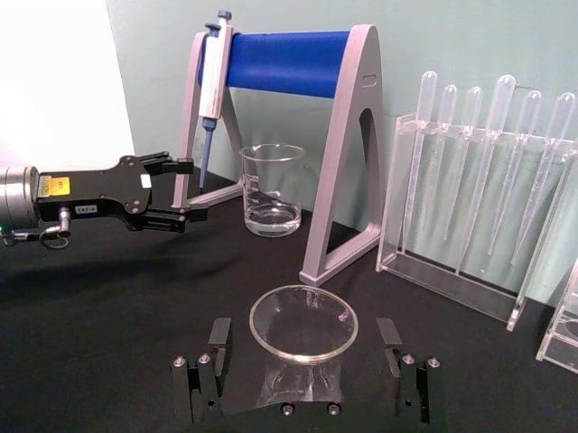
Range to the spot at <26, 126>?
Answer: 33.7 in
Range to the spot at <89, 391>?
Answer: 11.0 in
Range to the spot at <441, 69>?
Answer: 15.2 in
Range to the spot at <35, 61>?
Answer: 32.4 in
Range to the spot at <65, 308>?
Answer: 14.5 in
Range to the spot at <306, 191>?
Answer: 23.5 in
